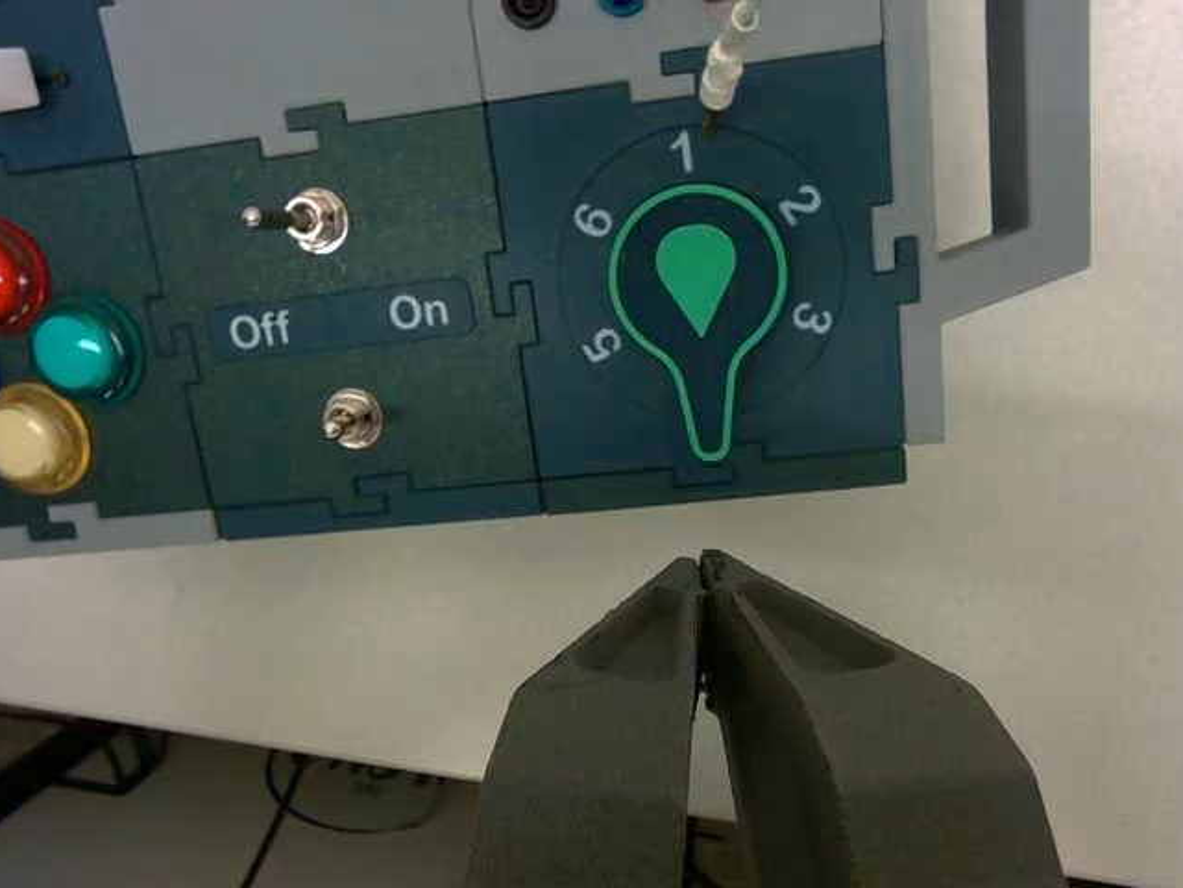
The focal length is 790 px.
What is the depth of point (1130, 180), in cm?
27.1
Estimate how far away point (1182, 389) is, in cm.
28.4
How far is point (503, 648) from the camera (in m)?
0.33
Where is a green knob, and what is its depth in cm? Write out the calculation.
Location: (699, 324)
Edges: (608, 284), (761, 341)
Apparent size = √((761 − 608)² + (341 − 284)²) = 163 px
Physical size ≈ 3.8 cm
Distance = focal length × physical size ÷ apparent size = 790 × 3.8 ÷ 163 = 18.4 cm
